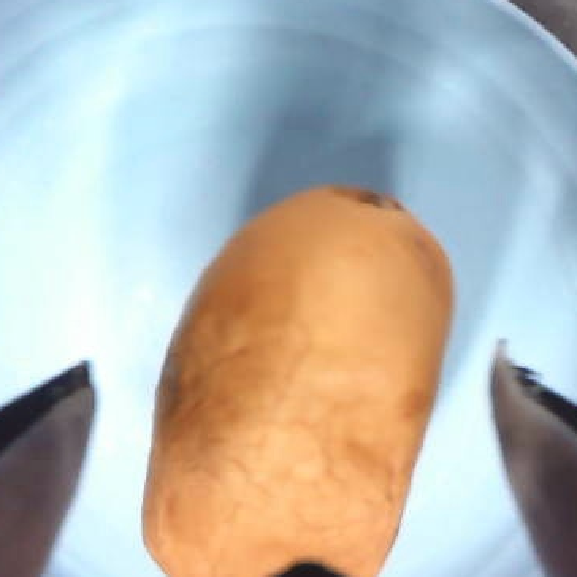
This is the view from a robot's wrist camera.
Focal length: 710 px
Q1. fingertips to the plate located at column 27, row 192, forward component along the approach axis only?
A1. 47 mm

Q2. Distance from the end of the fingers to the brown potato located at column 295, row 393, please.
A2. 12 mm

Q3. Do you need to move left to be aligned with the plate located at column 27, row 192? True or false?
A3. True

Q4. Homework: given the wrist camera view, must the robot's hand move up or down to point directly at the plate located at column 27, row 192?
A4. Up

